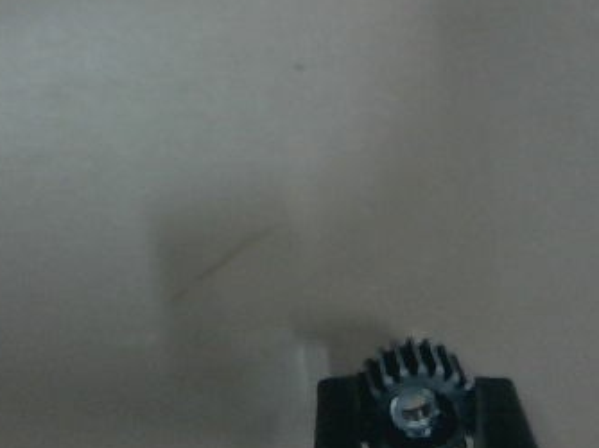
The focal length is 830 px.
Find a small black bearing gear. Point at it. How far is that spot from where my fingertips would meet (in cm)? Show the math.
Where the fingertips would meet: pixel (415, 430), depth: about 16.0 cm
Small black bearing gear: pixel (420, 420), depth: about 15.0 cm
Ahead = object depth - fingertip depth = 15.0 - 16.0 = -1.0 cm
Right of the fingertips: about 0.0 cm
Down from the fingertips: about -0.5 cm
Total distance = sqrt(ahead^2 + right^2 + down^2) = sqrt((-1.0)^2 + 0.0^2 + (-0.5)^2) = 1.1 cm
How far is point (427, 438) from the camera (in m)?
0.15
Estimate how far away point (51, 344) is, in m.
0.15
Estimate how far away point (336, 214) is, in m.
0.16
